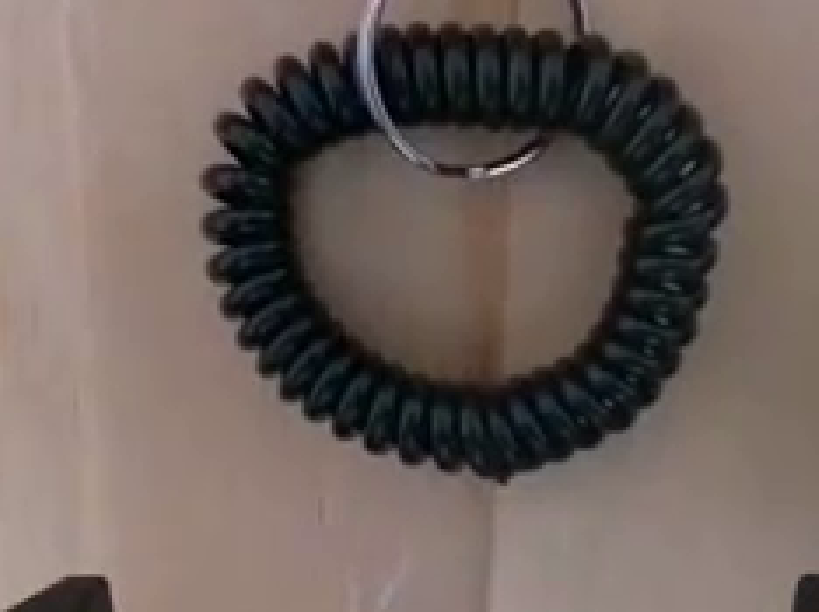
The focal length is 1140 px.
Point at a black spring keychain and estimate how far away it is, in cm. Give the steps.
Location: (484, 78)
Endpoints: (312, 48), (631, 420)
Apparent size = sqrt((631 - 312)**2 + (420 - 48)**2) = 490 px
Physical size ~ 5.0 cm
Depth = focal length * physical size / apparent size = 1140 * 5.0 / 490 = 11.6 cm
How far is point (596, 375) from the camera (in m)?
0.117
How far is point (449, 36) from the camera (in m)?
0.110
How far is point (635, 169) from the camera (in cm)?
11.1
